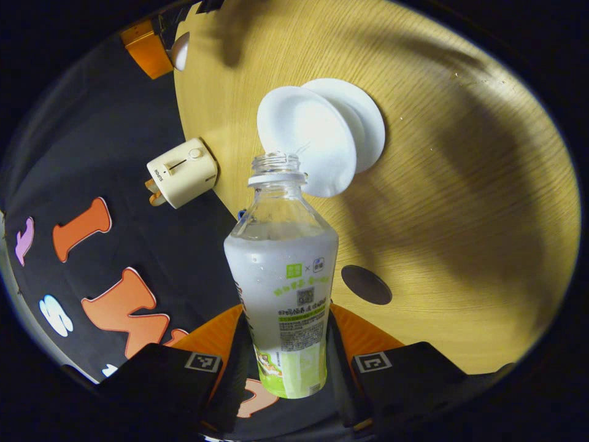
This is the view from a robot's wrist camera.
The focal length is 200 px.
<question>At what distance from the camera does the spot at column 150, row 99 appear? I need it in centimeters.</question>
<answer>About 42.2 cm.</answer>
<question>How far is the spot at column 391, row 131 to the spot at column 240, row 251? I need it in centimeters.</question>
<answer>About 17.4 cm.</answer>
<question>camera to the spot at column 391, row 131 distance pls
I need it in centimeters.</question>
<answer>About 15.1 cm.</answer>
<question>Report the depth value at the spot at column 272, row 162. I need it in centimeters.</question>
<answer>About 9.7 cm.</answer>
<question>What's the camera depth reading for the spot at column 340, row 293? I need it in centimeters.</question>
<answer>About 40.9 cm.</answer>
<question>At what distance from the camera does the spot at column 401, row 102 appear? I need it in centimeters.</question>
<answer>About 12.3 cm.</answer>
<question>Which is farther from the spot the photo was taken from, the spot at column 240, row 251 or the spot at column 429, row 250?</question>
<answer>The spot at column 429, row 250.</answer>
